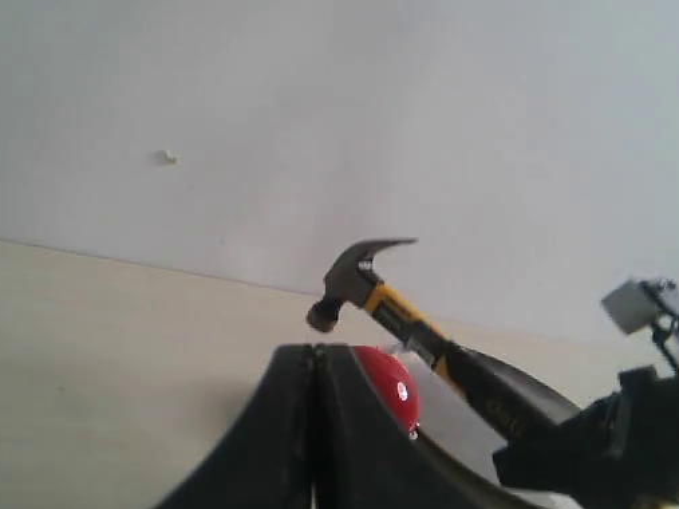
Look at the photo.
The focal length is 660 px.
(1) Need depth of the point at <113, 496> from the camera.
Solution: 41.5 cm from the camera.
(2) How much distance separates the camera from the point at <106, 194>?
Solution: Its depth is about 66.1 cm.
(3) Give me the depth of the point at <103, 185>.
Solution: Its depth is about 65.5 cm.
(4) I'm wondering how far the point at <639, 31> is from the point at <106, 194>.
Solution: Straight line: 61.2 cm.
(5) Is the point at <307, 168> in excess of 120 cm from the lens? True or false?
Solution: false
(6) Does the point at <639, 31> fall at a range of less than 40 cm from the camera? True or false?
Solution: false
